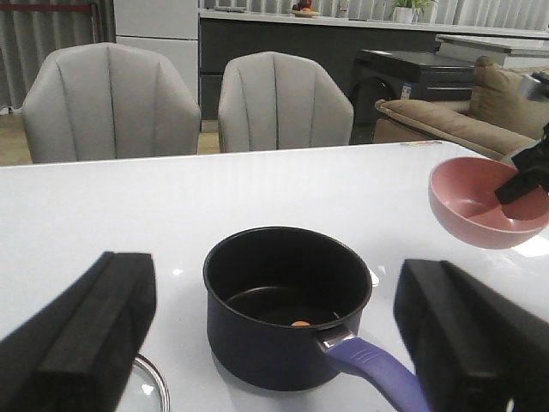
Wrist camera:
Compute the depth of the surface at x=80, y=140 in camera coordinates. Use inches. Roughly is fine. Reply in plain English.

The distance from the camera to the surface at x=80, y=140 is 49 inches.

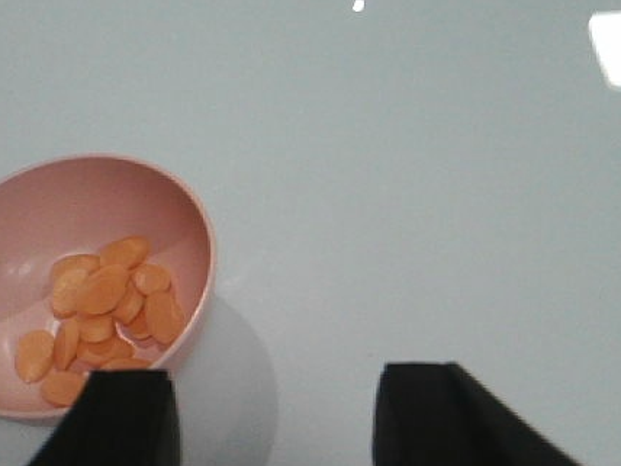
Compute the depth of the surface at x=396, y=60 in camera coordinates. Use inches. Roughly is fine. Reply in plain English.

The distance from the camera to the surface at x=396, y=60 is 18 inches.

